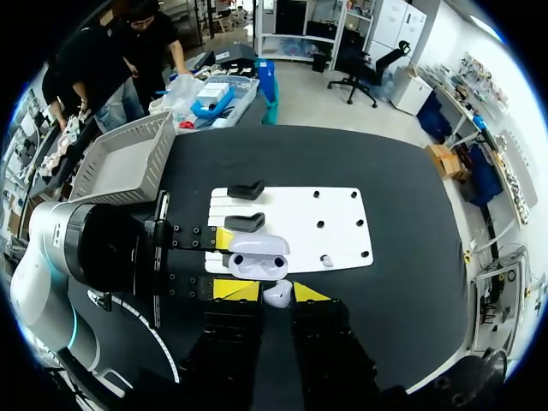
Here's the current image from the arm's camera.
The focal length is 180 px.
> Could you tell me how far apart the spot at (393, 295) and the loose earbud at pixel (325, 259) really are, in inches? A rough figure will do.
Approximately 7 inches
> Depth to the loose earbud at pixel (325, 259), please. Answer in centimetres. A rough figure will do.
Approximately 26 centimetres
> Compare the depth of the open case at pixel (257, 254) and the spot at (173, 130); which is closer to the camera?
The open case at pixel (257, 254)
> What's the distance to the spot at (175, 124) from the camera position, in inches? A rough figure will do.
Approximately 25 inches
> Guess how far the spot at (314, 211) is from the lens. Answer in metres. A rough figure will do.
Approximately 0.33 metres
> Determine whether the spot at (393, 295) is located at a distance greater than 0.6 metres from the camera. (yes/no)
No
